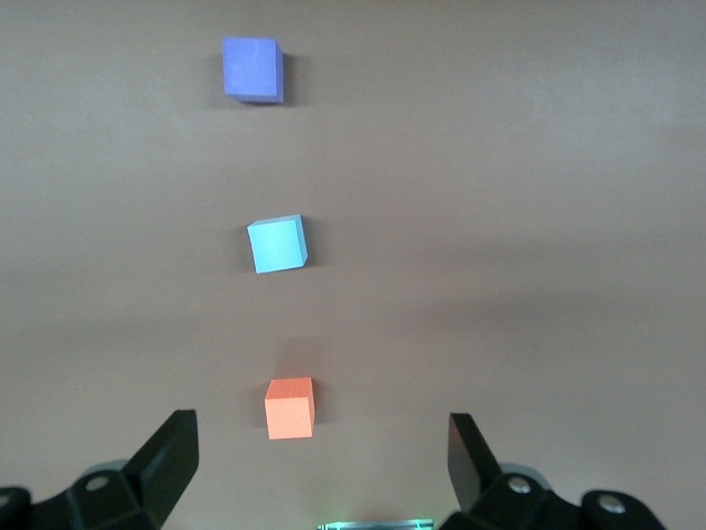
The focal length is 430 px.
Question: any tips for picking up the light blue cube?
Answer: It sits slightly rotated, so turn the gripper to line up with two opposite faces before closing.

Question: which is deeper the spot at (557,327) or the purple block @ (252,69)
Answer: The spot at (557,327).

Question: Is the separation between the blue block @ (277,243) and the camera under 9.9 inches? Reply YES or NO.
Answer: NO.

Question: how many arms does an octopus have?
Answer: An octopus has eight arms.

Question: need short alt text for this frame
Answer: A robot gripper's view of a few colored cubes spread out on a plain gray surface.

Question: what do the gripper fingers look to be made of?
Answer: They look like black plastic or painted metal, with silvery screws or pins at the joints.

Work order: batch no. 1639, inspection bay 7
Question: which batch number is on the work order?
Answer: The work order lists batch no. 1639.

